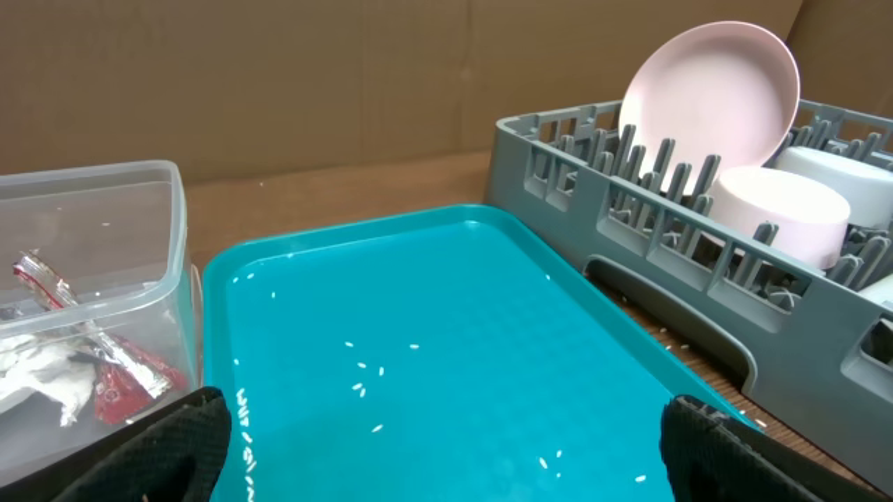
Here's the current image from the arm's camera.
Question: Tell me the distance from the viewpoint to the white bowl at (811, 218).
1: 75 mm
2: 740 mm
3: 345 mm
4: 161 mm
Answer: 3: 345 mm

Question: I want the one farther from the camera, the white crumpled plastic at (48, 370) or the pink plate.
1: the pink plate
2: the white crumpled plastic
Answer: 1: the pink plate

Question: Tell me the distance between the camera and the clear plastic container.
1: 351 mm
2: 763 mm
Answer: 1: 351 mm

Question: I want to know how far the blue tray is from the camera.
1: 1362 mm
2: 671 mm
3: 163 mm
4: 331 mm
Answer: 4: 331 mm

